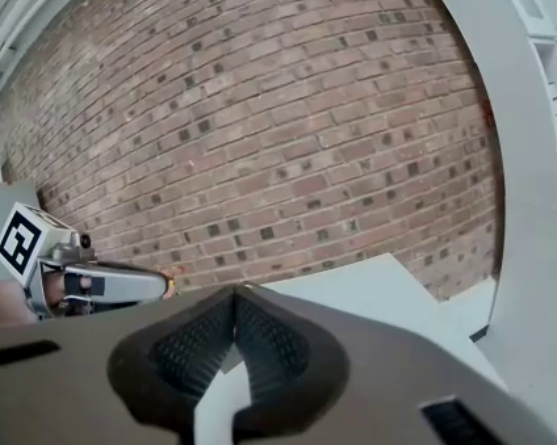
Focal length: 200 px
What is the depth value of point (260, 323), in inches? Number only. 3.6
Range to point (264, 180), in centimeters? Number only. 63.4
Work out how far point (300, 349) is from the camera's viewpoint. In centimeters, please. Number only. 7.1
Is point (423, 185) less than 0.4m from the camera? No
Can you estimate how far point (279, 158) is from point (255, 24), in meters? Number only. 0.488
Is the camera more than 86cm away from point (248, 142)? No
